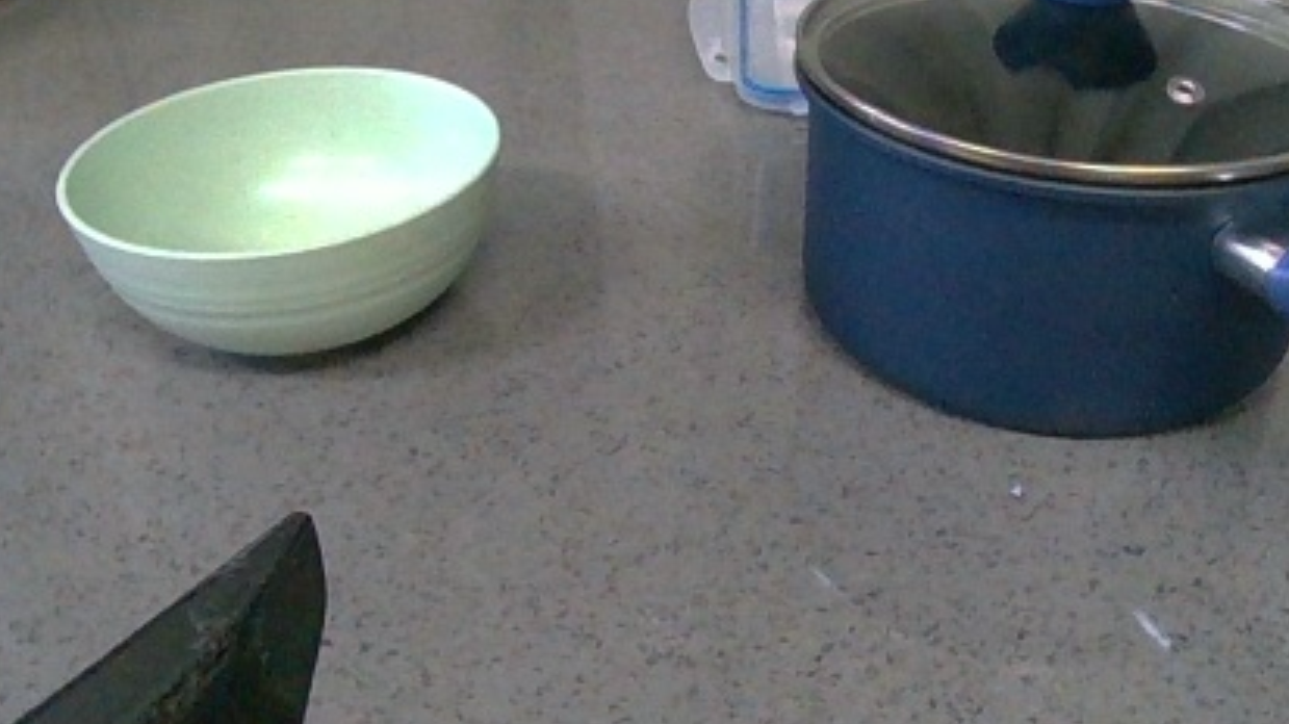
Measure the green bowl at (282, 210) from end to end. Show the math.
Real size ≈ 12.0 cm
Opposite edges: (63, 212), (485, 212)
Size in the image = 485 − 63 = 422 px
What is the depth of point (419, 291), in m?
0.372
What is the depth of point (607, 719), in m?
0.267
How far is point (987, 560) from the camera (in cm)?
30.7
